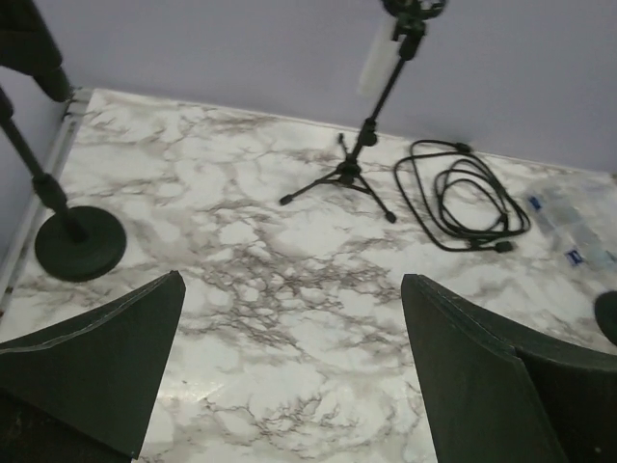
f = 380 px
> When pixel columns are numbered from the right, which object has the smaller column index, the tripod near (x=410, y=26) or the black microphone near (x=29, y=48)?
The tripod
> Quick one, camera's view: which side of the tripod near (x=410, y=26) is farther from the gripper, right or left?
Right
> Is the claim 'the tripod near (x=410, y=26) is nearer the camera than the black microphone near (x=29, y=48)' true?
No
